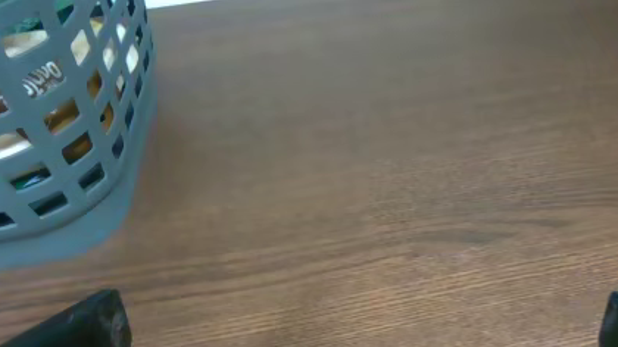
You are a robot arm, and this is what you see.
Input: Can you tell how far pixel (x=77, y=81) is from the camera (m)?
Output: about 0.253 metres
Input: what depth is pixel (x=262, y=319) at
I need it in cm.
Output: about 26.6 centimetres
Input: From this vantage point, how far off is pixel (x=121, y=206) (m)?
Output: about 0.329 metres
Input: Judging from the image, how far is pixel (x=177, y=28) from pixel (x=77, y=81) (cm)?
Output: about 30.9 centimetres
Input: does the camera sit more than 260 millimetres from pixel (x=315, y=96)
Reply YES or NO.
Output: YES
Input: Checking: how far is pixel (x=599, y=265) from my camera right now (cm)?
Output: about 25.8 centimetres
